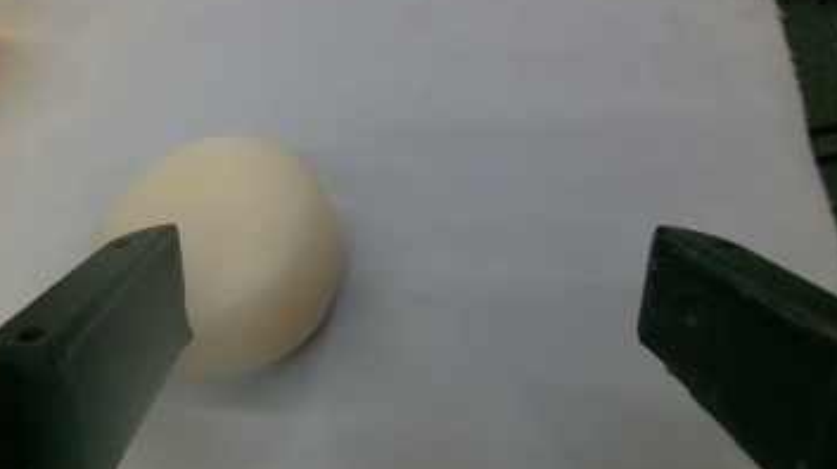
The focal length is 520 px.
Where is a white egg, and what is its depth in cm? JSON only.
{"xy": [233, 188], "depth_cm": 14.8}
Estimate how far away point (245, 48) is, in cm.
23.3
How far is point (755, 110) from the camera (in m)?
0.17
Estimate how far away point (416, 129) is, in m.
0.19
